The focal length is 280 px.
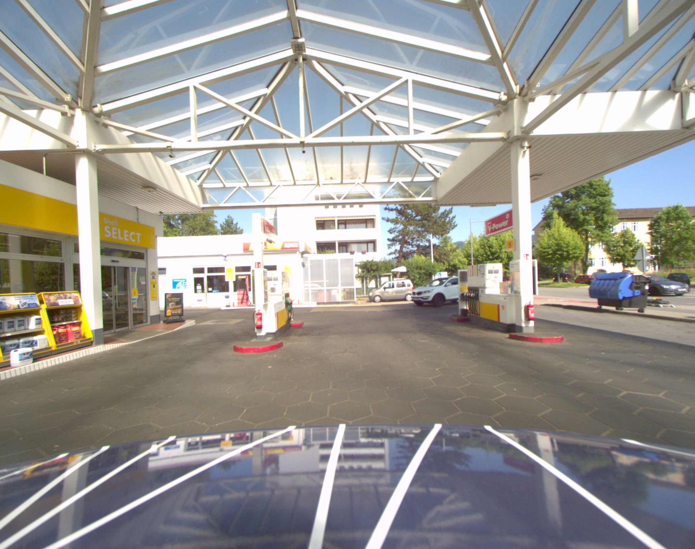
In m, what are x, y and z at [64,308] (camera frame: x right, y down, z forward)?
(-6.60, 0.79, 6.46)

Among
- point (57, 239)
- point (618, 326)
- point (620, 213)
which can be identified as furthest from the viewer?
point (620, 213)

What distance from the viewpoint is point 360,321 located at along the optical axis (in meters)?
12.1

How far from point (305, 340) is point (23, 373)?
572cm

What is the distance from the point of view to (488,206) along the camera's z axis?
43.6 feet

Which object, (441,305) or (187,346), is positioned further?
(441,305)

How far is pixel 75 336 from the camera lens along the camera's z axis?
21.5 ft

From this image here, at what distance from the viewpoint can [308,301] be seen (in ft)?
64.4

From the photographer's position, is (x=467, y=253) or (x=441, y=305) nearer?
(x=441, y=305)

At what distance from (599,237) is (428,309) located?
5694 centimetres

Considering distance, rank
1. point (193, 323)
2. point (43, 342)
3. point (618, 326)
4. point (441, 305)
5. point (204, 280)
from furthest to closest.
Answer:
point (204, 280), point (441, 305), point (193, 323), point (618, 326), point (43, 342)

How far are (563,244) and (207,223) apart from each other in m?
48.1

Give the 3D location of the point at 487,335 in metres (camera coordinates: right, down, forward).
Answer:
(4.01, 1.77, 8.18)

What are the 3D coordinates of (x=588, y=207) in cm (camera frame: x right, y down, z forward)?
(4394, -1221, 5276)

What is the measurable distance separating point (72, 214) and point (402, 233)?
2556cm

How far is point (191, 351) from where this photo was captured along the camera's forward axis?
287 inches

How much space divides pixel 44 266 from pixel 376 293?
17.5 meters

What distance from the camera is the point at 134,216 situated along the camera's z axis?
964 centimetres

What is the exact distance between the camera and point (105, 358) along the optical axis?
6794mm

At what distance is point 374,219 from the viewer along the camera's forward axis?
33142mm

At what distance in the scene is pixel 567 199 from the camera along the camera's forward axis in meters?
59.3

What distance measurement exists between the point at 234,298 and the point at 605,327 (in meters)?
18.7
